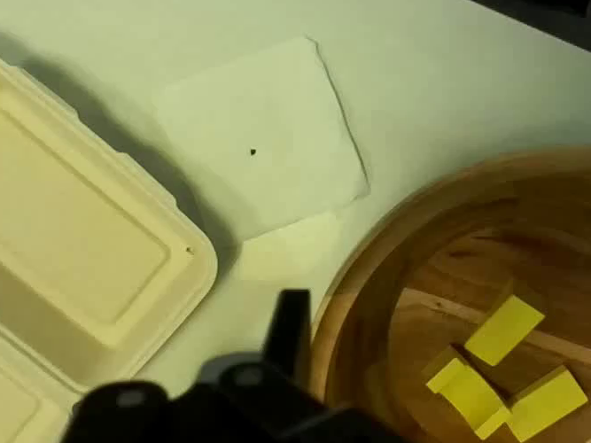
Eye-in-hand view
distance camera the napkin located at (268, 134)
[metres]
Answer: 0.476 m
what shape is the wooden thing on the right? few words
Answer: round, with a raised rim
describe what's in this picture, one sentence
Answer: A pale surface with an open cream takeout container on the left, a white napkin with a dark speck, a wooden bowl holding yellow block-like pieces, and part of a black gripper at the bottom.
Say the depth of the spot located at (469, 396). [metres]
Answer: 0.455 m
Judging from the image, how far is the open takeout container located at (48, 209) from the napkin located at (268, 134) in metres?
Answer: 0.175 m
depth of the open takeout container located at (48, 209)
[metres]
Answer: 0.505 m
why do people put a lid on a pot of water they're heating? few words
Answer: so it boils faster
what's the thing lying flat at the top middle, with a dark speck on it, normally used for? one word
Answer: wiping
